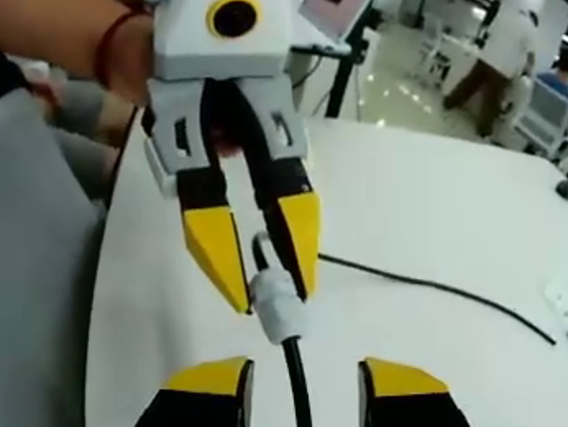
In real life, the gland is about 32 mm long.
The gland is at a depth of 139 mm.
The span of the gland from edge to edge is 18 mm.
